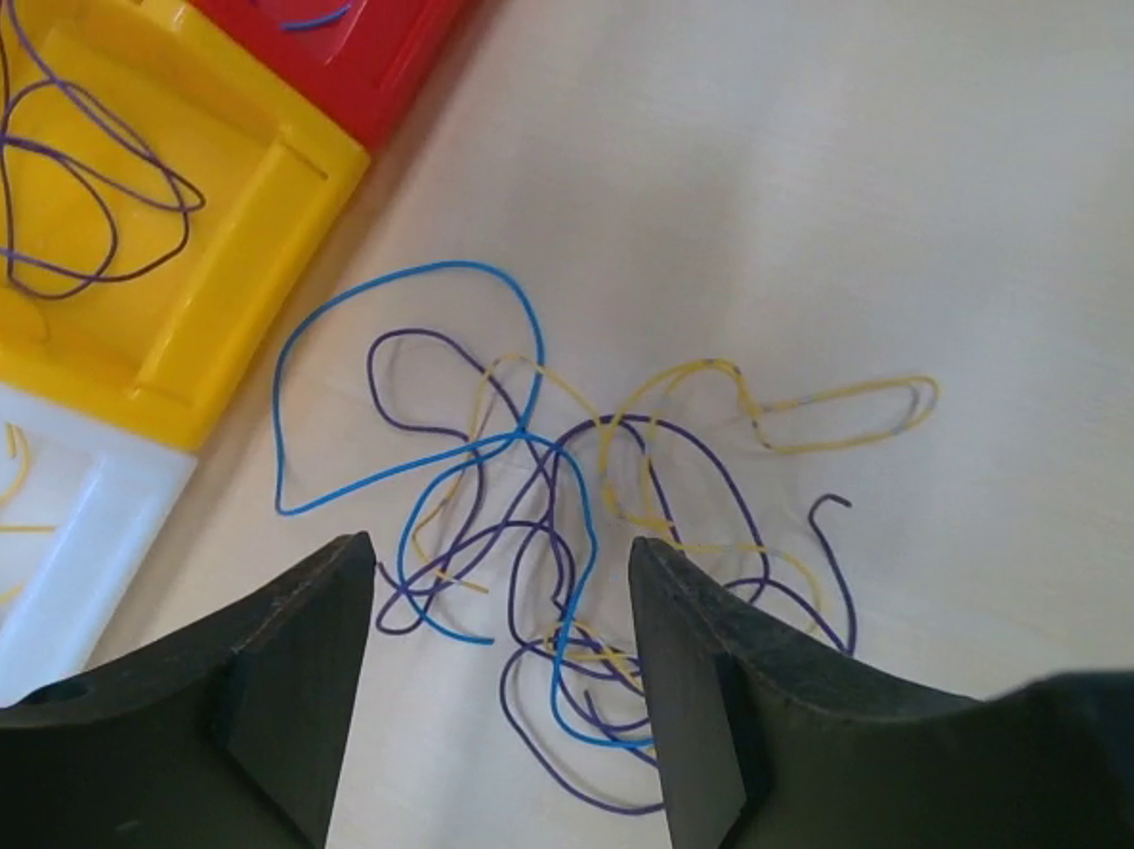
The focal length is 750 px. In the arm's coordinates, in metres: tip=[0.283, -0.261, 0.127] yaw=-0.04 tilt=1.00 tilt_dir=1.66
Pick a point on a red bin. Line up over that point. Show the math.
Red bin: pixel (359, 67)
Where the gripper would land: (577, 546)
Offset right in the image ≈ -0.063 m
Offset up in the image ≈ 0.155 m
Image right, in the arm's axes = (cos(yaw), sin(yaw)) = (cos(-0.04), sin(-0.04)) = (0.999, -0.040)
Image up, in the arm's axes = (-sin(yaw), cos(yaw)) = (0.040, 0.999)
Move = offset right × image right + offset up × image up = -0.063 × (0.999, -0.040) + 0.155 × (0.040, 0.999) = (-0.057, 0.157) m
Goal = tip + move = (0.283, -0.261) + (-0.057, 0.157) = (0.226, -0.104) m
Length of the move = √((-0.057)² + 0.157²) = 0.167 m
Lined up to begin with (within 0.02 m)? 0.167 ≥ 0.02, so no
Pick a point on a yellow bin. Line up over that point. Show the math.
Yellow bin: pixel (79, 361)
Where the gripper would land: (577, 546)
Offset right in the image ≈ -0.158 m
Offset up in the image ≈ 0.061 m
Image right, in the arm's axes = (cos(yaw), sin(yaw)) = (cos(-0.04), sin(-0.04)) = (0.999, -0.040)
Image up, in the arm's axes = (-sin(yaw), cos(yaw)) = (0.040, 0.999)
Move = offset right × image right + offset up × image up = -0.158 × (0.999, -0.040) + 0.061 × (0.040, 0.999) = (-0.155, 0.067) m
Goal = tip + move = (0.283, -0.261) + (-0.155, 0.067) = (0.128, -0.194) m
Length of the move = √((-0.155)² + 0.067²) = 0.169 m
Lined up to begin with (within 0.02 m)? 0.169 ≥ 0.02, so no
